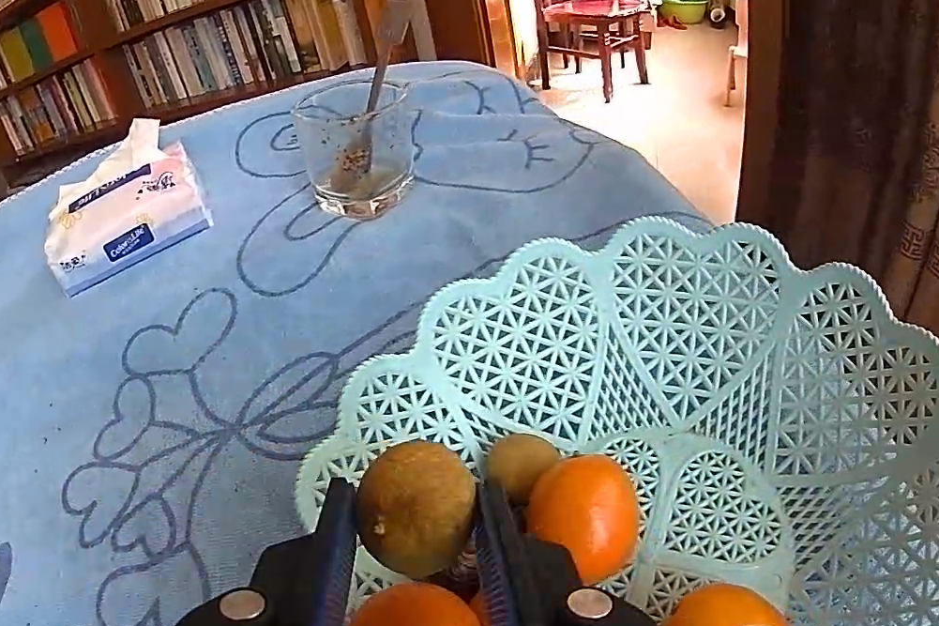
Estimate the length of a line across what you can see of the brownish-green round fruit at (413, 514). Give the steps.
Physical span ≈ 2.8 cm
Edges: (403, 575), (426, 441)
Span in the image = √((426 − 403)² + (575 − 441)²) = 136 px
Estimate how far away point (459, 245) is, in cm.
31.6
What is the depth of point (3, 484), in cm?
26.3
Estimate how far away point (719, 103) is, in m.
2.19
